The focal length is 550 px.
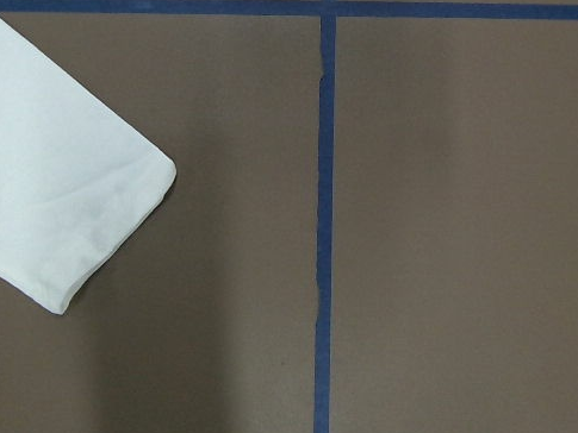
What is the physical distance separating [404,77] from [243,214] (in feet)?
0.448

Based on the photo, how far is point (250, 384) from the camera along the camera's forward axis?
35.8 centimetres

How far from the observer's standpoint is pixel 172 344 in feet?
1.176

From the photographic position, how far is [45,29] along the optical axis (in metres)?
0.358

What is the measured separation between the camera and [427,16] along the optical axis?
35.2 centimetres

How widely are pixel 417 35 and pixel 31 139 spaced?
0.847ft

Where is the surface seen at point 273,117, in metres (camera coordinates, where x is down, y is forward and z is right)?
(-0.064, 0.355, -0.010)

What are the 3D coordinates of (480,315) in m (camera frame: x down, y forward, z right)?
(0.064, 0.354, 0.124)

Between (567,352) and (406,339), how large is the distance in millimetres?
105

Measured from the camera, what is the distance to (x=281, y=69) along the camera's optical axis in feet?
1.164

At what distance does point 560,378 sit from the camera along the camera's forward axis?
354 mm

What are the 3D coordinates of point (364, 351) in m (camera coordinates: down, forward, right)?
(0.087, 0.356, 0.049)

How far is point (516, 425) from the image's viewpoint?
35.4cm

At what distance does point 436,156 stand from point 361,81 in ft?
0.225

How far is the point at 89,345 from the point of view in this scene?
1.180 ft

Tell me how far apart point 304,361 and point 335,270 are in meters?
0.062

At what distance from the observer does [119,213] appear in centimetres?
35.7

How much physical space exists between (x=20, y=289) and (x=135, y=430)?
11.7cm
